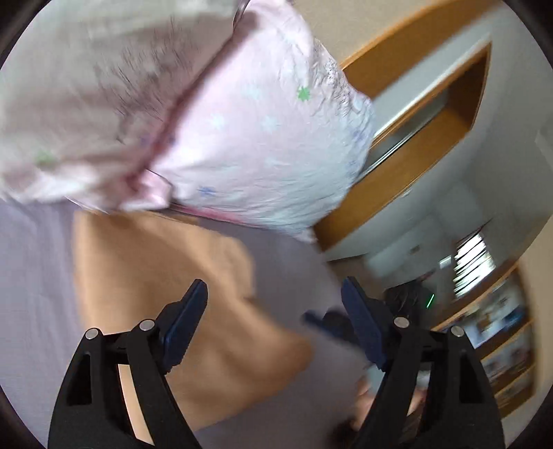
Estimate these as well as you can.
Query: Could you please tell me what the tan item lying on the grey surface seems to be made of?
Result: It seems to be made of soft fabric.
Query: depth of the spot at pixel column 196, row 261
I need it in centimetres. Return JSON.
Result: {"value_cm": 27.6}
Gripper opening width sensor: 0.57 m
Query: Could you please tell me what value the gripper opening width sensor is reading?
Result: The gripper opening width sensor reads 0.57 m.
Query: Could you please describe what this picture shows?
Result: A tilted, blurry view shows a tan piece of cloth on a grey surface beside white patterned bedding, with black gripper fingers at the bottom and a room with wooden shelving or trim on the right.
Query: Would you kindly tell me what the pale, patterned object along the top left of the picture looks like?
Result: It looks like a pillow or bundled bedding in a white fabric with small coloured patterns.
